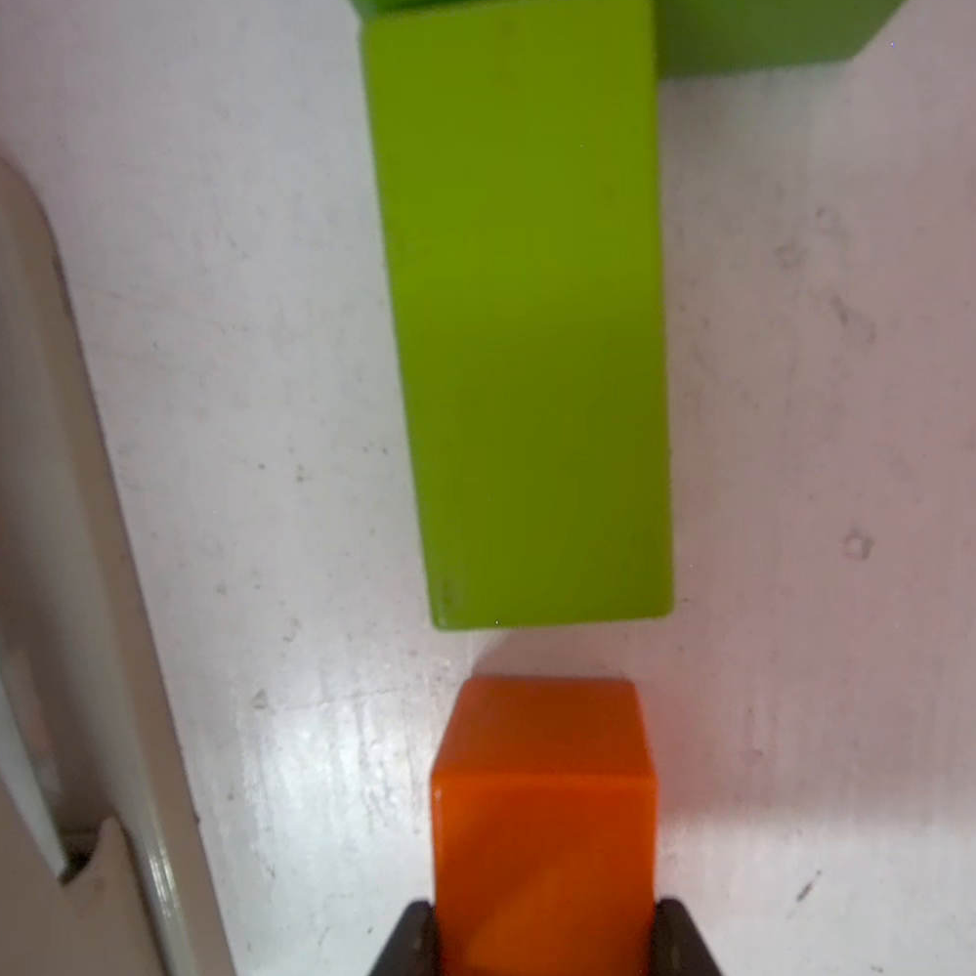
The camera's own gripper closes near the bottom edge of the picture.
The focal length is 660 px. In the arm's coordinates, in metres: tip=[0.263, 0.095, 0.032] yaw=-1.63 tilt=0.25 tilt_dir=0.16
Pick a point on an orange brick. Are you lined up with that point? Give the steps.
Orange brick: pixel (544, 789)
Where the gripper would land: (563, 937)
Error right in the image: about -0.003 m
Error up in the image: about 0.026 m
Image right, in the arm's axes = (cos(yaw), sin(yaw)) = (cos(-1.63), sin(-1.63)) = (-0.059, -0.998)
Image up, in the arm's axes = (-sin(yaw), cos(yaw)) = (0.998, -0.059)
Move = error right * image right + error up * image up = -0.003 * (-0.059, -0.998) + 0.026 * (0.998, -0.059) = (0.026, 0.001) m
Goal = tip + move = (0.263, 0.095) + (0.026, 0.001) = (0.289, 0.096) m
Distance to move = sqrt(0.026^2 + 0.001^2) = 0.026 m
Lined up (within 0.02 m)? 0.026 >= 0.02, so no
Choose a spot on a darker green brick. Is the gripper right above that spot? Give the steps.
Darker green brick: pixel (757, 19)
Where the gripper would land: (563, 937)
Error right in the image: about 0.022 m
Error up in the image: about 0.110 m
Image right, in the arm's axes = (cos(yaw), sin(yaw)) = (cos(-1.63), sin(-1.63)) = (-0.059, -0.998)
Image up, in the arm's axes = (-sin(yaw), cos(yaw)) = (0.998, -0.059)
Move = error right * image right + error up * image up = 0.022 * (-0.059, -0.998) + 0.110 * (0.998, -0.059) = (0.108, -0.028) m
Goal = tip + move = (0.263, 0.095) + (0.108, -0.028) = (0.371, 0.067) m
Distance to move = sqrt(0.108^2 + (-0.028)^2) = 0.112 m
Lined up (within 0.02 m)? 0.112 >= 0.02, so no
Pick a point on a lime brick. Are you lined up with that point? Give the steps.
Lime brick: pixel (528, 315)
Where the gripper would land: (563, 937)
Error right in the image: about -0.004 m
Error up in the image: about 0.079 m
Image right, in the arm's axes = (cos(yaw), sin(yaw)) = (cos(-1.63), sin(-1.63)) = (-0.059, -0.998)
Image up, in the arm's axes = (-sin(yaw), cos(yaw)) = (0.998, -0.059)
Move = error right * image right + error up * image up = -0.004 * (-0.059, -0.998) + 0.079 * (0.998, -0.059) = (0.079, -0.001) m
Goal = tip + move = (0.263, 0.095) + (0.079, -0.001) = (0.342, 0.094) m
Distance to move = sqrt(0.079^2 + (-0.001)^2) = 0.079 m
Lined up (within 0.02 m)? 0.079 >= 0.02, so no
